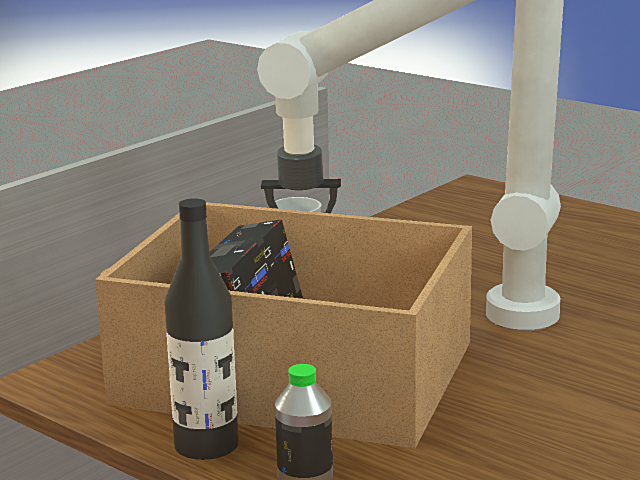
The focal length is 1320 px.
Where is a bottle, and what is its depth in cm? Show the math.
Position in the image: (200, 346)
Edges: (192, 199), (206, 459)
Size in pixels = √((206 - 192)² + (459 - 199)²) = 260 px
Actual size ≈ 30.6 cm
Distance = focal length × actual size / size in pixels = 1320 × 30.6 / 260 = 155.4 cm
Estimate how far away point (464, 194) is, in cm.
239.1
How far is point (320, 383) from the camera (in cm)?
154.7
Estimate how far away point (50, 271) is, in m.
2.22
